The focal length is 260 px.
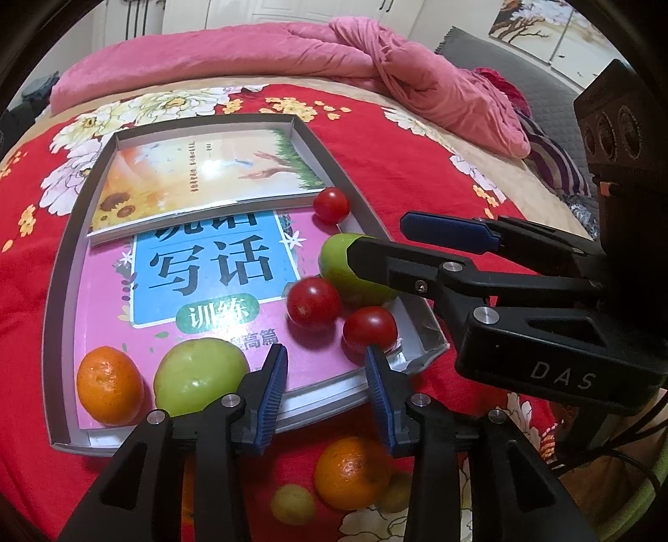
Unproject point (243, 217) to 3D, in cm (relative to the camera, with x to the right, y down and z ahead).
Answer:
(-6.6, -5.2, 18.5)

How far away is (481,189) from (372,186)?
19.5cm

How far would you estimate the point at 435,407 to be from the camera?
0.227ft

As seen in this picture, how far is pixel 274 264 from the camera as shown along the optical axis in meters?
0.169

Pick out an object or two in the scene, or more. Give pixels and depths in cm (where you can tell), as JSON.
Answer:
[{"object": "orange", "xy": [110, 386]}, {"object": "small yellowish fruit", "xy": [292, 505], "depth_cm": 9.0}, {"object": "pink book", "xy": [209, 275], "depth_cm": 15.1}, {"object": "red floral bedspread", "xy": [409, 175], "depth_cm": 27.8}]

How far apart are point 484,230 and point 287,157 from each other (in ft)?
0.651

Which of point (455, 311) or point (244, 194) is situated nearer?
point (455, 311)

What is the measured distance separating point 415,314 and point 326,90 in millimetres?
530

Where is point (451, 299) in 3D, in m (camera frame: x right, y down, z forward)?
(0.038, 0.004, 0.073)

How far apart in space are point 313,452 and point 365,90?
75.3 cm

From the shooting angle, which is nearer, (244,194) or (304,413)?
(304,413)

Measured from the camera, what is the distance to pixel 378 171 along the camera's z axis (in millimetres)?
264

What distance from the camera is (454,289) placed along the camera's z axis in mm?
76

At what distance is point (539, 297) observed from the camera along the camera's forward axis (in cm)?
6.0

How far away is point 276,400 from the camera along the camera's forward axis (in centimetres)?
9.0

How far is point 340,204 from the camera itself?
191mm

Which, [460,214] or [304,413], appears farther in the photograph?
[460,214]

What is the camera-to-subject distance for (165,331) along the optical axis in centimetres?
12.4
